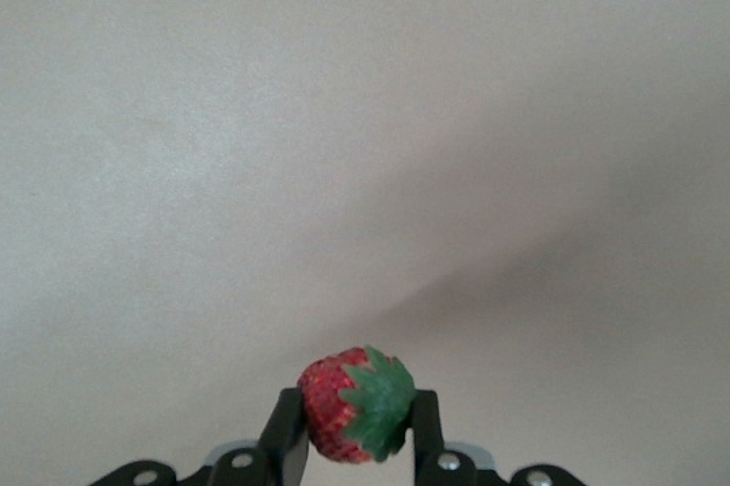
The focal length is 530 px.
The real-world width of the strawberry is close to 3.1 cm.
